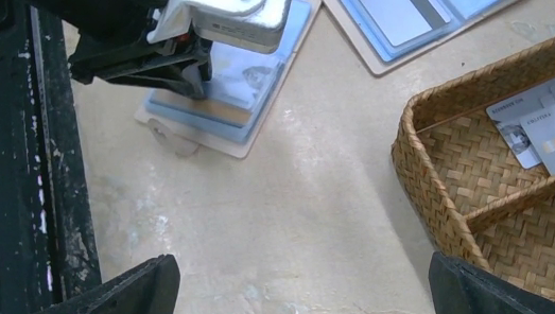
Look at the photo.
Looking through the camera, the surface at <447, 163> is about 32.6 centimeters away.
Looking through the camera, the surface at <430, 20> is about 36.7 centimeters away.
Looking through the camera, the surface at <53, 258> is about 35.8 centimeters away.
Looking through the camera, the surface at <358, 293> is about 30.5 centimeters away.
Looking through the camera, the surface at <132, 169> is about 37.6 centimeters away.
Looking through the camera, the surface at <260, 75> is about 37.2 centimeters away.
